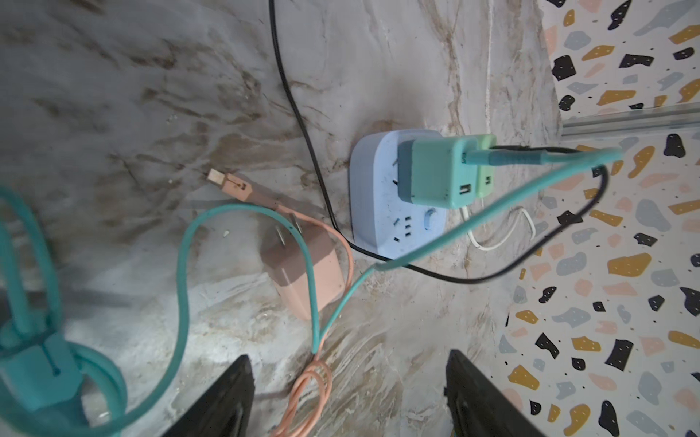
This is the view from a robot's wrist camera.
**Which is nearer to the camera, would you say: the point at 424,408 or the point at 260,366?**
The point at 260,366.

**Please estimate how far the point at 260,366 lies from the point at 430,415. I need it in inches.**
12.1 inches.

**Check whether the distance from the camera to the point at 363,148 is below 10 inches. True or false?**
True.

**Measured from the camera, is the point at 606,17 farther than the point at 599,379? True or false?**
False.

**From this vantage point, how far off is the point at 430,415, in inches?**
13.9 inches.

**From where this photo was taken, how far away is the point at 291,279, in inches?**
5.6 inches.

**What's the as-the-crow-flies distance from the point at 424,408 to the point at 291,279, in inches?**
12.4 inches.

